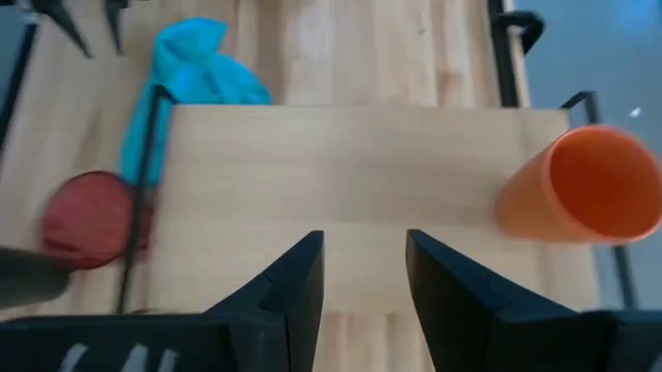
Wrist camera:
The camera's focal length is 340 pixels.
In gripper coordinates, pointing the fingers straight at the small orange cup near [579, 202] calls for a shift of 7.8 inches right and 2.2 inches down.
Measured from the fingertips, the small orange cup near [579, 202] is 10.4 inches away.
